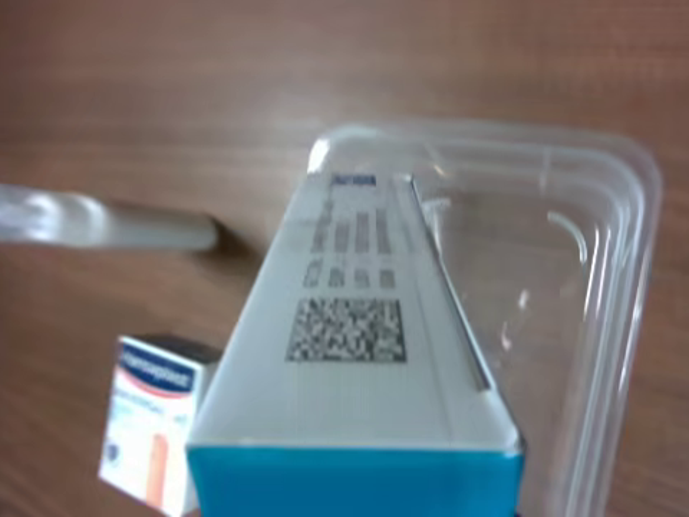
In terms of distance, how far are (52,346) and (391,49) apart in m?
0.382

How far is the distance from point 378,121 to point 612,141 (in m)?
0.135

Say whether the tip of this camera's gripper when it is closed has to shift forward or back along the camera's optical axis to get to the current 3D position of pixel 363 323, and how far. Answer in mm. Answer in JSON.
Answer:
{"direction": "back", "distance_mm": 27}

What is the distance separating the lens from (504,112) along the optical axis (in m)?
0.259

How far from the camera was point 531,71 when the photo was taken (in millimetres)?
253

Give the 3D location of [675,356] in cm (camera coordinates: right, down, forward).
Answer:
(16.4, 4.9, 21.9)

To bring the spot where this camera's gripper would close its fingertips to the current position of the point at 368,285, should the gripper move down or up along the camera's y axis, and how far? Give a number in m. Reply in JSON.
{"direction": "up", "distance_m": 0.030}

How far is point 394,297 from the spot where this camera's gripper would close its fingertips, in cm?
3.5

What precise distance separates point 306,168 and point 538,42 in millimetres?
160

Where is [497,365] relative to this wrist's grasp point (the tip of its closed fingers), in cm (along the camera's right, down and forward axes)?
(8.1, 2.6, 16.3)

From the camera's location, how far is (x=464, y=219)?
268mm

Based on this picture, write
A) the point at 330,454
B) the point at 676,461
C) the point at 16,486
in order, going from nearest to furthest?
1. the point at 330,454
2. the point at 676,461
3. the point at 16,486

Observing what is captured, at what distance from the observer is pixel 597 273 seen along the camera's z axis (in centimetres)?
23.6

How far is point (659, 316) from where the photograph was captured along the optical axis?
8.78 inches

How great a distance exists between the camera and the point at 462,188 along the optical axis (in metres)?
0.269

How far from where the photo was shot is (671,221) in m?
0.221

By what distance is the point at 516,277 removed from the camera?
0.254 meters

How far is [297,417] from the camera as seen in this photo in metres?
0.051

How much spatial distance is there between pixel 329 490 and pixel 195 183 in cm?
33.7

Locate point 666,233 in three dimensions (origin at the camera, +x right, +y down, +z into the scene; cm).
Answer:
(16.1, -1.3, 22.2)

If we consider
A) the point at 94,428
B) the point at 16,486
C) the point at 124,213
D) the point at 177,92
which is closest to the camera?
the point at 124,213

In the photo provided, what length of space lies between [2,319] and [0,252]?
0.212 ft

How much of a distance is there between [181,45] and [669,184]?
34.9cm

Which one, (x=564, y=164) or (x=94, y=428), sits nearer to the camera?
(x=564, y=164)

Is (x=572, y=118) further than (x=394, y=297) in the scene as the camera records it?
Yes

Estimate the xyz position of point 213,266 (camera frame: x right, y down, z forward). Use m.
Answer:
(-0.096, 0.006, 0.349)

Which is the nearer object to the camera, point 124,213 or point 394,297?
point 394,297
